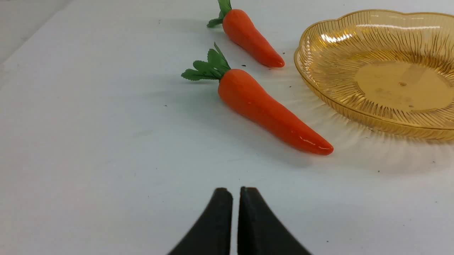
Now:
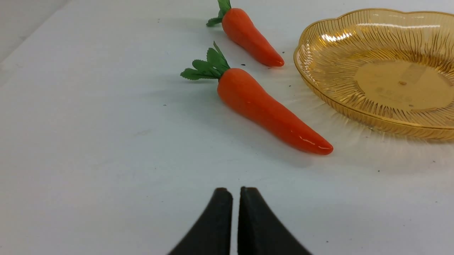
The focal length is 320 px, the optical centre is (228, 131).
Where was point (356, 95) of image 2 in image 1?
[357, 95]
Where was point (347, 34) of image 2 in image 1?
[347, 35]
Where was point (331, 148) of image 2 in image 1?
[331, 149]
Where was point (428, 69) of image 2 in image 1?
[428, 70]
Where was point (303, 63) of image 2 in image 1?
[304, 64]
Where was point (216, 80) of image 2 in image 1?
[217, 80]
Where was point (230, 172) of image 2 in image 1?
[231, 172]
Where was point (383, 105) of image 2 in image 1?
[383, 106]
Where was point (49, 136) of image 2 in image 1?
[51, 137]
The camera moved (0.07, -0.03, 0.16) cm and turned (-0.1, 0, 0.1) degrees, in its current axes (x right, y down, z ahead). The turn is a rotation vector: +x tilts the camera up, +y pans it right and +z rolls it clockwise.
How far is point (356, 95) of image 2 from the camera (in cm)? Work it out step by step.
In image 1: (357, 95)
Lens distortion: small
Corrected for the turn = (357, 95) rotated by (0.1, 0, -0.1) degrees = (357, 94)
Shift in x = 357 - 356 = 1 px, too small to triangulate
Depth ≈ 35.7 cm
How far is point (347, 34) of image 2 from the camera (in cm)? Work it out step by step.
In image 1: (347, 35)
Lens distortion: small
Corrected for the turn = (347, 35) rotated by (0.1, 0, -0.1) degrees = (347, 34)
Shift in x = 347 - 347 = 0 px, too small to triangulate
Depth ≈ 42.1 cm
